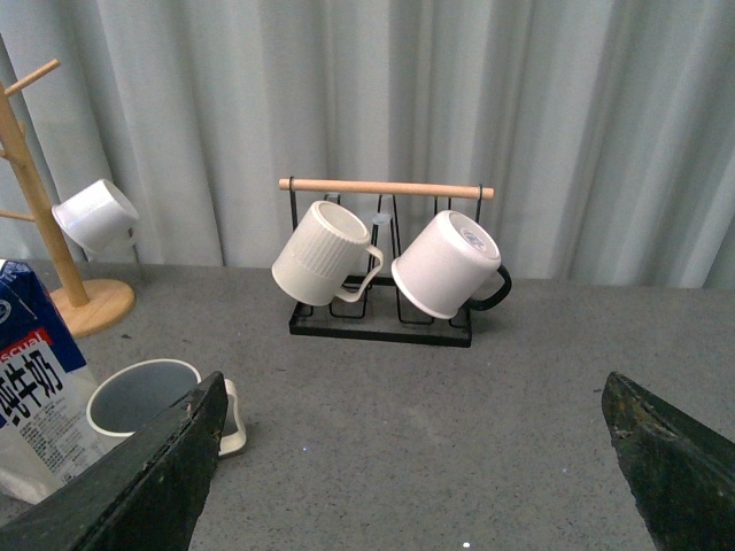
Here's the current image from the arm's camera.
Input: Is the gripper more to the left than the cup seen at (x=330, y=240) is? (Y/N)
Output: N
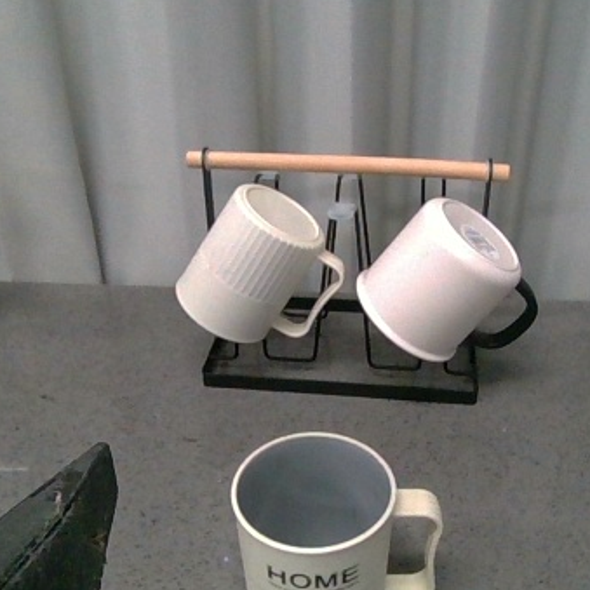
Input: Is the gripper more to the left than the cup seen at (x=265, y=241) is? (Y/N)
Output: N
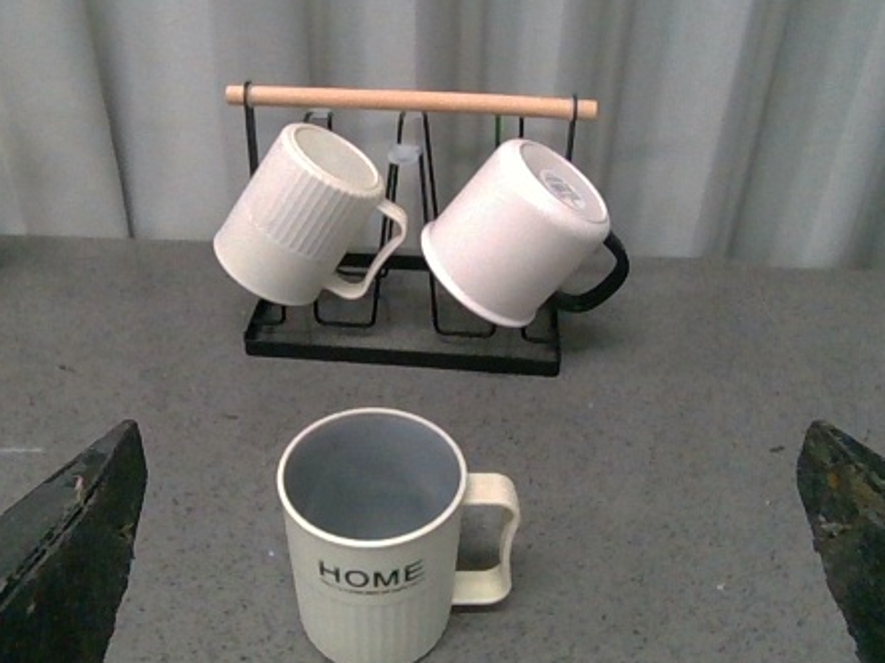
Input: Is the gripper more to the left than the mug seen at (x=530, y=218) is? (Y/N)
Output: Y
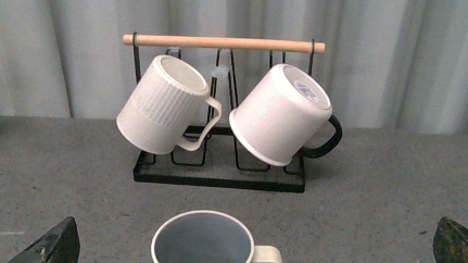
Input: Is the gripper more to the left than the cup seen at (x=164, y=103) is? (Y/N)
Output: N
